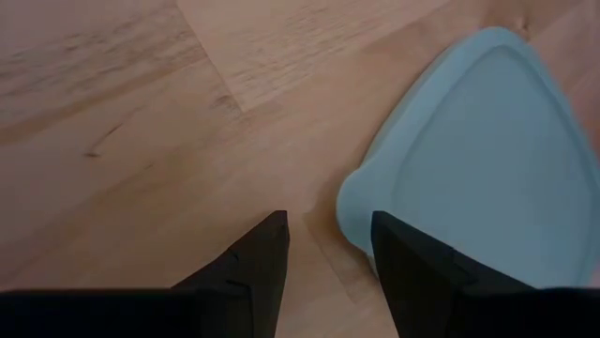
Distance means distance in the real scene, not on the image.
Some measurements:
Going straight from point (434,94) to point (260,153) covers 8.2 centimeters.
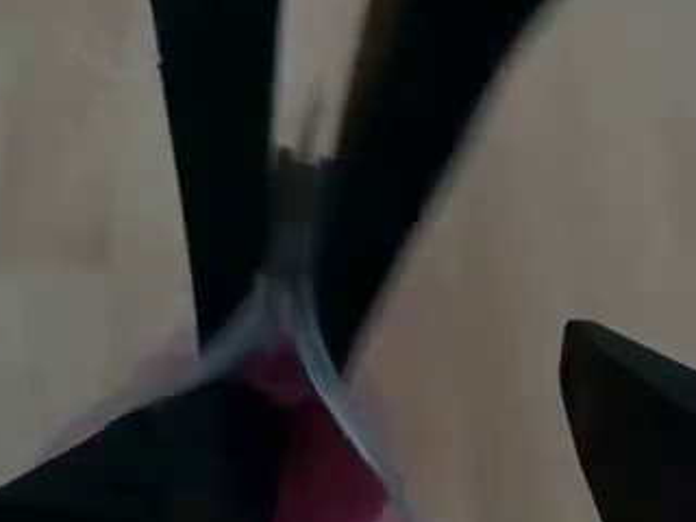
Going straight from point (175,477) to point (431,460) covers 20.1 centimeters.
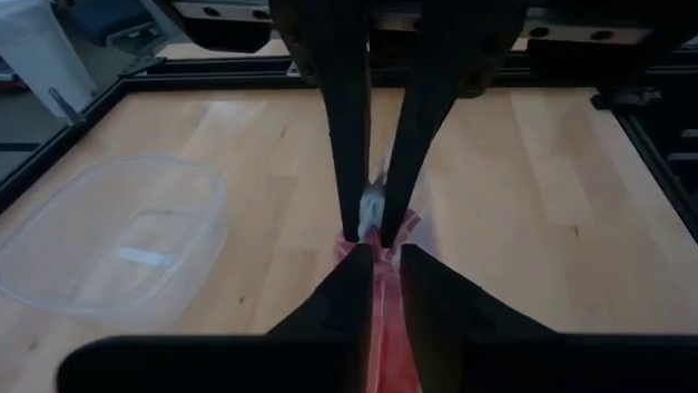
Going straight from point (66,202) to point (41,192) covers 5.0 centimeters.
